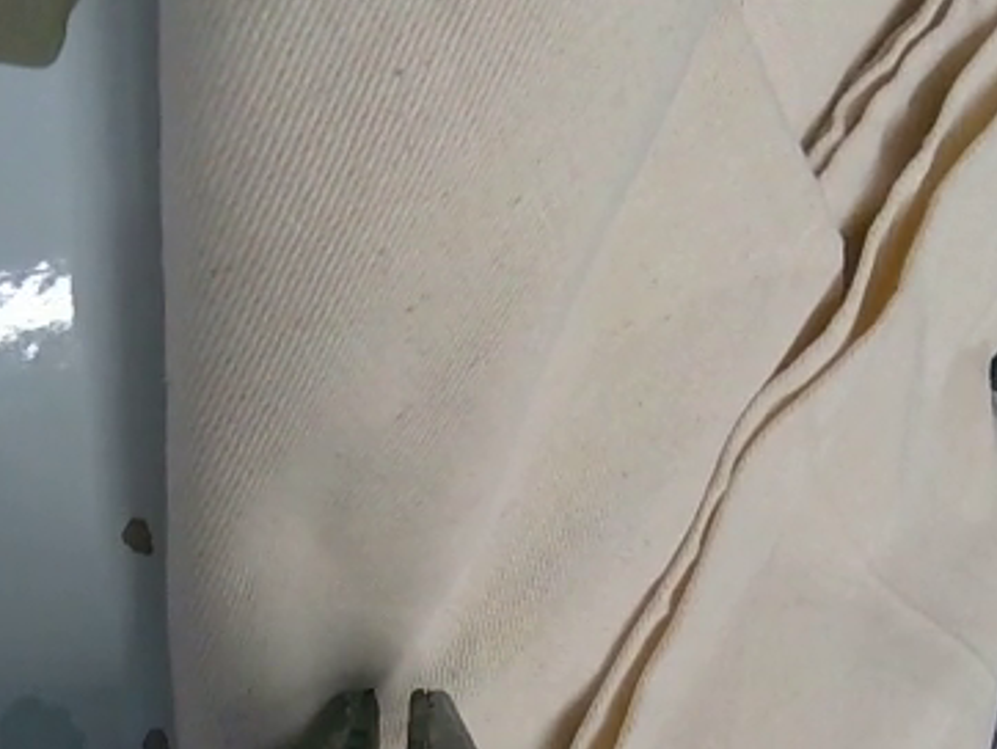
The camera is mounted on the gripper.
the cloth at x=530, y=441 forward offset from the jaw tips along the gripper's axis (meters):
0.026
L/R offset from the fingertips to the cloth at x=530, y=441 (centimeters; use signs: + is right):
1.9
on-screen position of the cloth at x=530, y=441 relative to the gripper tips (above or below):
above
